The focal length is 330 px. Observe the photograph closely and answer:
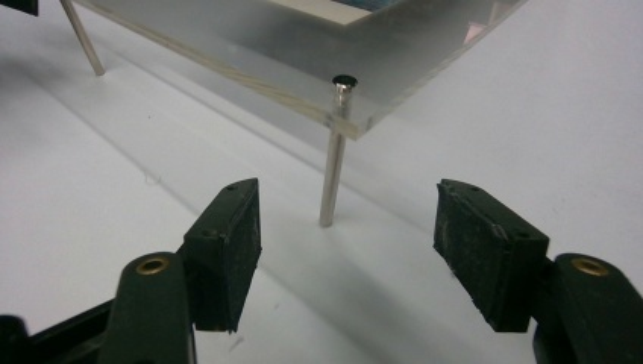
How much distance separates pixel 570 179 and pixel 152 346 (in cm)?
18.0

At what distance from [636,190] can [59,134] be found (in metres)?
0.312

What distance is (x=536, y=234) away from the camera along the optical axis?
6.7 cm

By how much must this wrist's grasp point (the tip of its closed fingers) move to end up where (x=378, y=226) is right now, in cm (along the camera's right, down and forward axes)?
(1.7, 1.4, 3.5)

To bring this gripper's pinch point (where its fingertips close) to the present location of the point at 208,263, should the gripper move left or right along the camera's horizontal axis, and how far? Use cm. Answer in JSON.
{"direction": "left", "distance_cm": 3.2}

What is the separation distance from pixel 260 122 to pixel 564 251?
163 mm

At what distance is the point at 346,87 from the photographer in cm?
10.0

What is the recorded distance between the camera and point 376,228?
5.79 inches

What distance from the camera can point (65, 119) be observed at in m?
0.212

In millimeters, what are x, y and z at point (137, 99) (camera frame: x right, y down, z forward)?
(-123, -55, 219)

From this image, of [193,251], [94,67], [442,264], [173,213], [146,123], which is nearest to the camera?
[193,251]

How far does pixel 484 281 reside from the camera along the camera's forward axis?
0.075 metres

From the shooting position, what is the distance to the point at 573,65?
20.5cm

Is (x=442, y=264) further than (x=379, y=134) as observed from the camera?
No

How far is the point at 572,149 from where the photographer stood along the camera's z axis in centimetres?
16.6

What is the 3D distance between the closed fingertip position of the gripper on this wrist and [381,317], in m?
0.048

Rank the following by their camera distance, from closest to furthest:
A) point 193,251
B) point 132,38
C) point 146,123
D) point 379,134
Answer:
point 193,251
point 379,134
point 146,123
point 132,38

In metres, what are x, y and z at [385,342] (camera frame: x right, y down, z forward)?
(0.023, 0.058, 0.119)

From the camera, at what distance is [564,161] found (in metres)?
0.162

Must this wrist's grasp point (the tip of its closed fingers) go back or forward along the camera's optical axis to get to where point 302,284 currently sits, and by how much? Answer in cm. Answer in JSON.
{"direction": "forward", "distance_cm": 2.1}

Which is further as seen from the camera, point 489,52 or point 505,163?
point 489,52

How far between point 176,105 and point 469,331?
0.202 m

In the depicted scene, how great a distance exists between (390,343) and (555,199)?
10.1cm

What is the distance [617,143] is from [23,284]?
0.288m

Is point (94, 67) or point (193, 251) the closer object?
point (193, 251)

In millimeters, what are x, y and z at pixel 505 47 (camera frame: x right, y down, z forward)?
(126, -91, 223)

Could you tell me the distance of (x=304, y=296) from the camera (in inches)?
5.15
